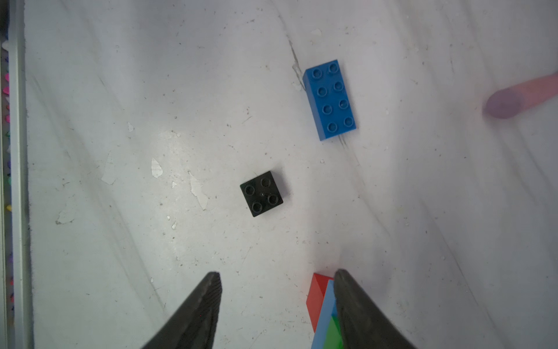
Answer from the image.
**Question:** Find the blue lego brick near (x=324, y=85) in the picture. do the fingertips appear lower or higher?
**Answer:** lower

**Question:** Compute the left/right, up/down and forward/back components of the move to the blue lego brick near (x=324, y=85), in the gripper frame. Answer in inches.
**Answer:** right by 2 inches, up by 3 inches, forward by 5 inches

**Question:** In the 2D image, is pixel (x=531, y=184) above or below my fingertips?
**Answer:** above

